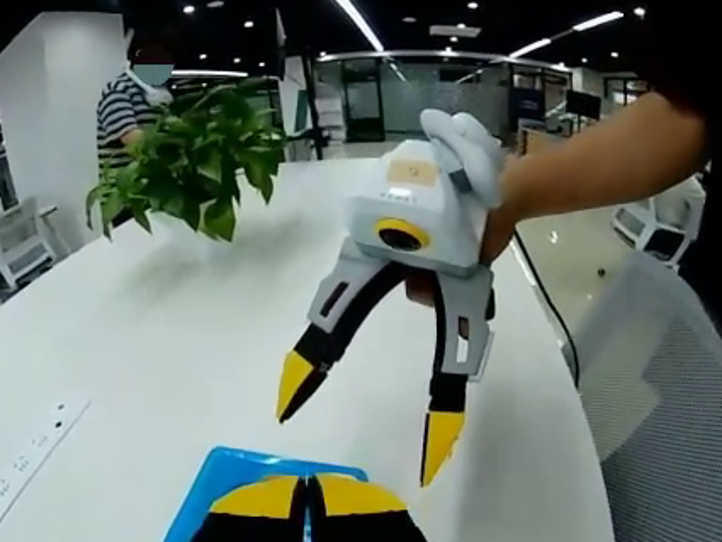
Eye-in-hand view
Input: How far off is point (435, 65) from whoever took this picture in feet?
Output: 17 feet
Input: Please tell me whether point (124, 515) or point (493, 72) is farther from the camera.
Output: point (493, 72)
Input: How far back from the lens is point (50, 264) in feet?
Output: 6 feet
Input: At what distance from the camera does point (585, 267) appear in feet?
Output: 8 feet
